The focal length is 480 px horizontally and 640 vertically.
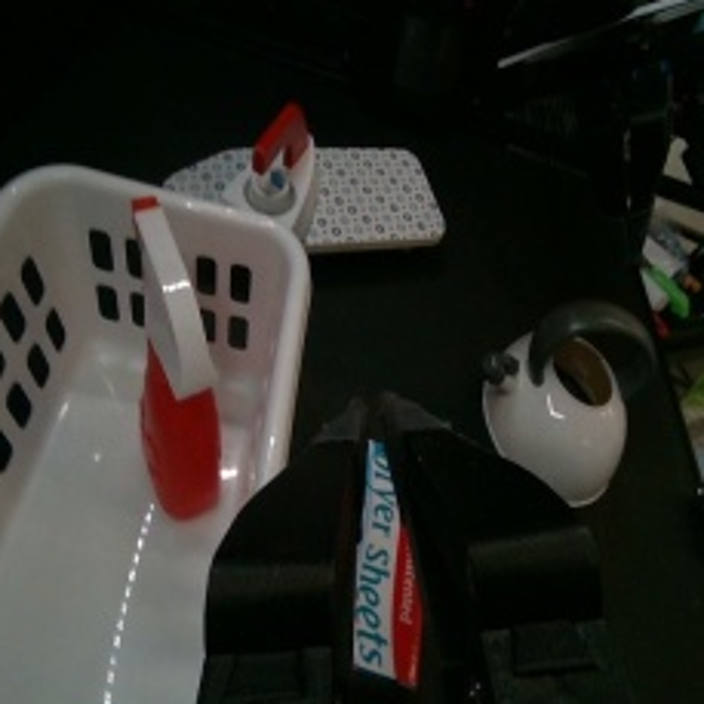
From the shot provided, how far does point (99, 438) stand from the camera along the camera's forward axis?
0.274m

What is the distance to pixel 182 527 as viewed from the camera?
0.265 metres

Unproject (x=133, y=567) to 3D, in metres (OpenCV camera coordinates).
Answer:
(-0.112, 0.083, 0.251)

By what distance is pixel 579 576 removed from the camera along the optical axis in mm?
70

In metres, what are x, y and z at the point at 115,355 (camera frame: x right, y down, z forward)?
(-0.141, 0.001, 0.292)

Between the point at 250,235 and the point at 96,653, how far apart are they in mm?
169

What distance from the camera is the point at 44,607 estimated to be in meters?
0.235

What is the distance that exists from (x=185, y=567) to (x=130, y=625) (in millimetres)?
31

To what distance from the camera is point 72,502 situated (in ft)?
0.844

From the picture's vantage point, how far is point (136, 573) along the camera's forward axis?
0.820ft

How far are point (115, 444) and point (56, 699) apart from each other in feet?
0.312

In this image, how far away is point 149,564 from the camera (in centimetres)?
25.3

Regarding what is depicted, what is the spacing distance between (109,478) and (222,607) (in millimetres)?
228

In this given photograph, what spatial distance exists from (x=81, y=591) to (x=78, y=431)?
6.6 centimetres

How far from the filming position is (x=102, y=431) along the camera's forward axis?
0.906 feet

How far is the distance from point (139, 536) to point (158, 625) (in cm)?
3.7

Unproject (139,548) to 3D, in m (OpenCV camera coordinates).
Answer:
(-0.111, 0.077, 0.255)

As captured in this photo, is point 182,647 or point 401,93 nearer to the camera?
point 182,647

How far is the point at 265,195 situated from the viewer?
31.0cm

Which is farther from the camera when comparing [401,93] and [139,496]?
[401,93]
